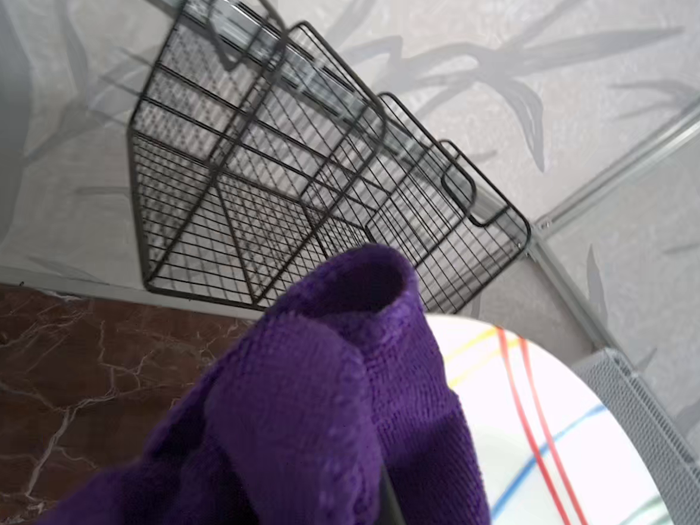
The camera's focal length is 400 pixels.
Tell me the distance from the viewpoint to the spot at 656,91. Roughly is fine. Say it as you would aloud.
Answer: twenty-five inches
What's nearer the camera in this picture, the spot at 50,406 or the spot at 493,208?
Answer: the spot at 50,406
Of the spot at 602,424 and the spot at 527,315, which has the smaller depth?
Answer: the spot at 602,424
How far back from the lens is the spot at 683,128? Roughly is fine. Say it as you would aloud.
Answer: twenty-eight inches
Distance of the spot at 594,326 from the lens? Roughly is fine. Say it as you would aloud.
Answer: twenty-nine inches
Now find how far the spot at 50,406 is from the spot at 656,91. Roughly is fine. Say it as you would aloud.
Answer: thirty-six inches
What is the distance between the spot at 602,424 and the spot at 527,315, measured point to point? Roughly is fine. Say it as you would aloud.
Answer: twenty-eight inches
